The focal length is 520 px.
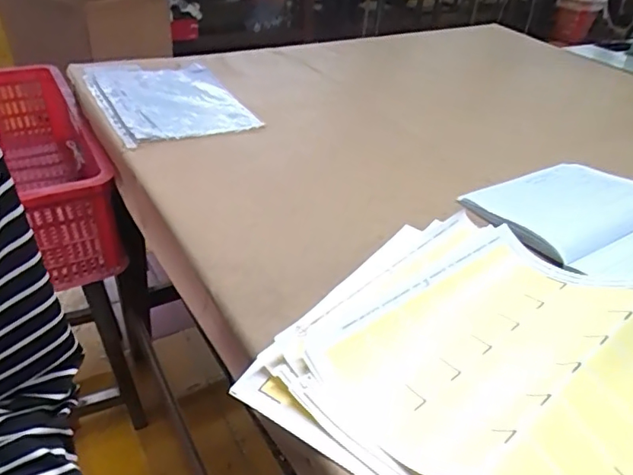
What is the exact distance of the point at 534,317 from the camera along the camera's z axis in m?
0.512

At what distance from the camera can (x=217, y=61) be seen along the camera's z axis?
3.456 ft

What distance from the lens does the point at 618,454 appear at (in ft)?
1.223

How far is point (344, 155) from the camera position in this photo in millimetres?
1187

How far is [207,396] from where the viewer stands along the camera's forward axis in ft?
3.992

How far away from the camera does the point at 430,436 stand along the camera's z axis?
1.294ft

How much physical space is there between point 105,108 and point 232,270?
1.469 ft

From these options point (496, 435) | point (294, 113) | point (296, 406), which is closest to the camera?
point (496, 435)

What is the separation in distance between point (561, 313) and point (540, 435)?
178 mm

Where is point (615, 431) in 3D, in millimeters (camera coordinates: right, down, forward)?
(219, 142, 384)

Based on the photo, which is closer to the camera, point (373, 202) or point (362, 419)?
point (362, 419)

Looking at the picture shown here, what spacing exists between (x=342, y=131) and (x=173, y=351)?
708 millimetres

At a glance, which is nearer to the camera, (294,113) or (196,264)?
(196,264)

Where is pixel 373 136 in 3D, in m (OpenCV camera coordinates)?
(0.122, -0.216, 1.124)

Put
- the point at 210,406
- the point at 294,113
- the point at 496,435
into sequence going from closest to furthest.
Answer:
the point at 496,435 → the point at 294,113 → the point at 210,406

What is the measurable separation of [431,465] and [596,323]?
210 mm

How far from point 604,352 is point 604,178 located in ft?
1.268

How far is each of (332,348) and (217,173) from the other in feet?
1.178

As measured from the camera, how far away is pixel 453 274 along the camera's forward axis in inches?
21.09

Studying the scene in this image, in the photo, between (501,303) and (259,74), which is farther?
(259,74)

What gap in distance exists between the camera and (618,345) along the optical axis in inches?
17.21

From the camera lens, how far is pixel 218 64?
40.98 inches

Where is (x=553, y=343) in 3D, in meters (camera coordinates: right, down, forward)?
(0.211, 0.095, 0.468)
